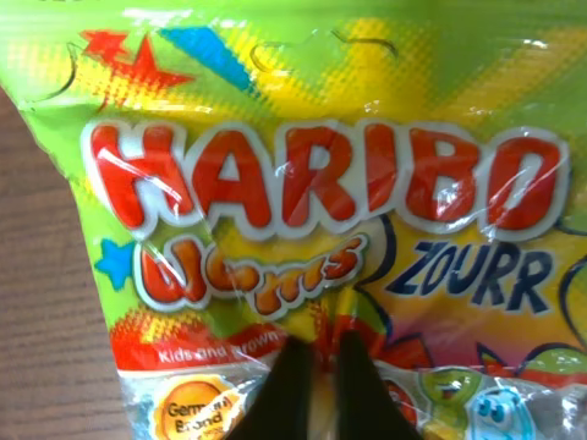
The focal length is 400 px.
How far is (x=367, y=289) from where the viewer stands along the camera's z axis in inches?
3.58

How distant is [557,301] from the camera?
3.50 inches

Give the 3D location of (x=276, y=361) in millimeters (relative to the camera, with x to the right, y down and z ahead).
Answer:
(-3, 28, 80)

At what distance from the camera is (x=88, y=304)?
0.113 meters

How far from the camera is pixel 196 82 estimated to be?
3.63 inches

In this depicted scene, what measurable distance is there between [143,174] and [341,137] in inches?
1.79

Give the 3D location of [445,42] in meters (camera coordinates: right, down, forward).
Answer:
(0.035, -0.041, 0.089)

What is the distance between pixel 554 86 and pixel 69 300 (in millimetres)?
137

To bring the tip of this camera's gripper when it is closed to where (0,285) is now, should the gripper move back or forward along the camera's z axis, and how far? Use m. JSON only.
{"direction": "forward", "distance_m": 0.020}

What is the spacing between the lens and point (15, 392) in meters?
0.119

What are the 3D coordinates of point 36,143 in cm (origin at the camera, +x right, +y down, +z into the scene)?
(-6.8, -2.0, 10.9)

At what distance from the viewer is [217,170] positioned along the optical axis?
0.296 feet

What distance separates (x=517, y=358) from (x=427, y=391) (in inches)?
0.91

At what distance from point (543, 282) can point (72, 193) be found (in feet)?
0.396

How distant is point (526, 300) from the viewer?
0.292ft

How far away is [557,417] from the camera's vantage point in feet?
0.308

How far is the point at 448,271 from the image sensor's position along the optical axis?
0.291 ft

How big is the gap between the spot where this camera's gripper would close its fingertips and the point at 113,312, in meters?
0.051

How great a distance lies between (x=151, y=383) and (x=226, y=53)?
0.264ft

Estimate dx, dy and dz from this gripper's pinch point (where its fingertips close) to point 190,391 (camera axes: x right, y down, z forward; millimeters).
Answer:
(-30, 7, 2)

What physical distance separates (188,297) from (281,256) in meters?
0.024

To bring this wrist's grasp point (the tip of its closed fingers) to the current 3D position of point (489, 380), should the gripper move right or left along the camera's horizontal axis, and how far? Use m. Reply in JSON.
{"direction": "right", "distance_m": 0.042}
